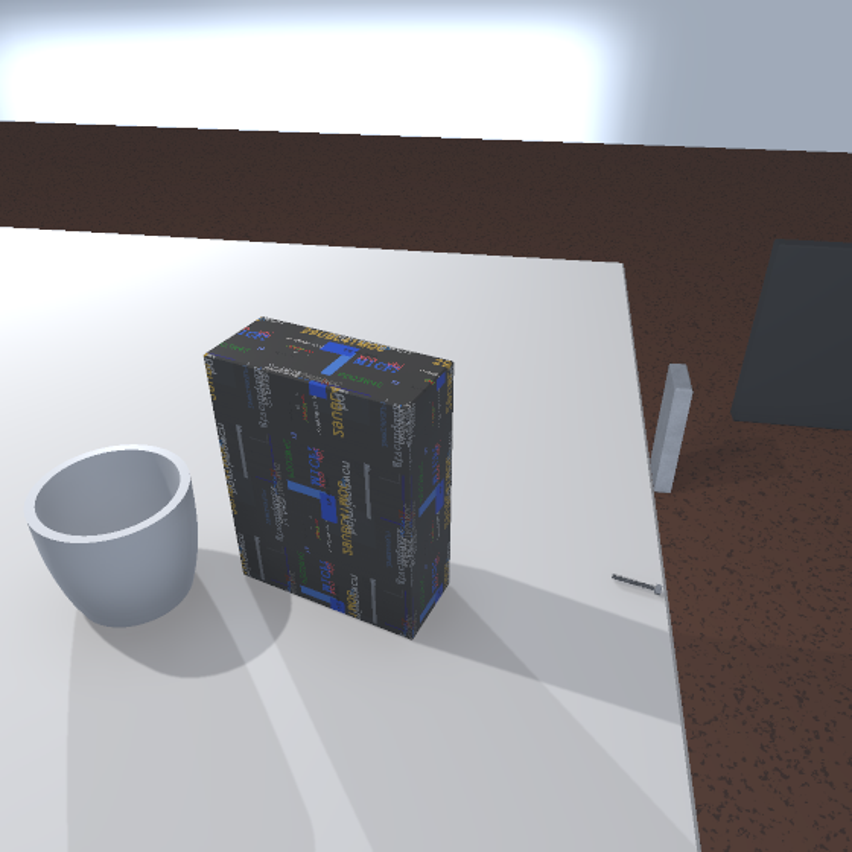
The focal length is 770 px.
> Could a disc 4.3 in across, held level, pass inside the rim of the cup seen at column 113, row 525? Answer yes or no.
no
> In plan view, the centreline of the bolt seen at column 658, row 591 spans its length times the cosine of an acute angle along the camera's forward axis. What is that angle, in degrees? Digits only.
66
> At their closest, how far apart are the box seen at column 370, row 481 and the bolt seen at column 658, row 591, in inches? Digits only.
3.3
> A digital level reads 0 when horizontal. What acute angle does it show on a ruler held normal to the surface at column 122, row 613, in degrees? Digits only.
14
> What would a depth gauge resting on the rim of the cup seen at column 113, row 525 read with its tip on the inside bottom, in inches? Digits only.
2.2
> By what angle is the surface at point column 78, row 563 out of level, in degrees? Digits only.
88
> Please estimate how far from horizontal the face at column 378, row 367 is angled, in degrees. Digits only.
0
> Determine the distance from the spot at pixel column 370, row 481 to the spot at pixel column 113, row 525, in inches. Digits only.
6.5
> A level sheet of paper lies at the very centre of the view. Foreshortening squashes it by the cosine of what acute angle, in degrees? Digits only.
56
